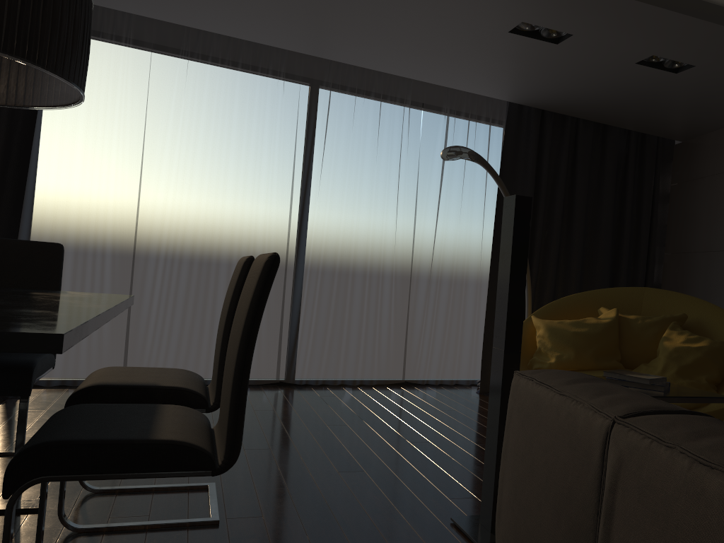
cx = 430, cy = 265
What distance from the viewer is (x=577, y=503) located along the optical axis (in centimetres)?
142

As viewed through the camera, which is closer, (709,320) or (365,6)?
(365,6)

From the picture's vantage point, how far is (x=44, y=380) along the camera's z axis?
13.8 feet

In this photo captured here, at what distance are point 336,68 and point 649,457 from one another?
460 cm

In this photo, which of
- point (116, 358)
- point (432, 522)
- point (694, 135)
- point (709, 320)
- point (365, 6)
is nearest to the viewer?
point (432, 522)

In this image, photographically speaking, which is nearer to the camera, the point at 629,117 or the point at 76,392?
the point at 76,392

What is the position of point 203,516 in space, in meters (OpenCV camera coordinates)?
(-0.83, 0.92, 2.27)

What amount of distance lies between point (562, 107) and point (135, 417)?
14.7 ft

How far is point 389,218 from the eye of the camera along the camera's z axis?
17.5ft

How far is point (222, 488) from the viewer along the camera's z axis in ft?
8.44

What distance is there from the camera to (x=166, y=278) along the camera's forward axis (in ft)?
15.0

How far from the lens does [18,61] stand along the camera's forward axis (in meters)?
1.63

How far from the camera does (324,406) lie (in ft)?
14.2

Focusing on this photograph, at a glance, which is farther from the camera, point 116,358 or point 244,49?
point 244,49

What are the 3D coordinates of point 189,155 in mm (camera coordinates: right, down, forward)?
(-1792, -818, 4621)

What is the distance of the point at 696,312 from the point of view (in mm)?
4089

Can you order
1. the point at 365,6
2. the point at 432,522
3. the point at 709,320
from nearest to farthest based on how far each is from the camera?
the point at 432,522
the point at 365,6
the point at 709,320

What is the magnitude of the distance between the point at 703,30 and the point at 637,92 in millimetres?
1178

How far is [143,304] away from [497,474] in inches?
127

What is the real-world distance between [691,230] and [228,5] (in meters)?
4.43

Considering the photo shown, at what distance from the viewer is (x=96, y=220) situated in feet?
14.4

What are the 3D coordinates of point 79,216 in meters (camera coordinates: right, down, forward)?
(-2.45, -0.34, 4.34)

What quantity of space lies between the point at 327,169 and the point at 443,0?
197 centimetres
